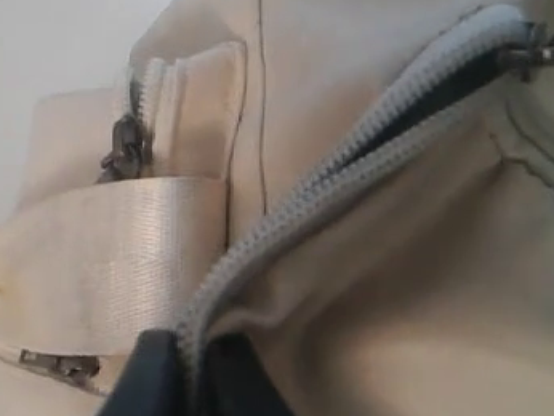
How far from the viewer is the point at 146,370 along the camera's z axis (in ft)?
0.33

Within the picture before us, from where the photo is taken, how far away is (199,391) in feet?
0.35

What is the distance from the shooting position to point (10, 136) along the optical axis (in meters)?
0.35

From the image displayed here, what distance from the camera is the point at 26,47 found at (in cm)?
37.4

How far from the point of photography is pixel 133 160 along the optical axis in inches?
7.09

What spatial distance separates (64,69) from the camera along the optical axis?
1.201 feet

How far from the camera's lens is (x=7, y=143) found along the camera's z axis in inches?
13.80

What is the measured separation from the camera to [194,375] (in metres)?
0.11

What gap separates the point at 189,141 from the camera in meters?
0.18
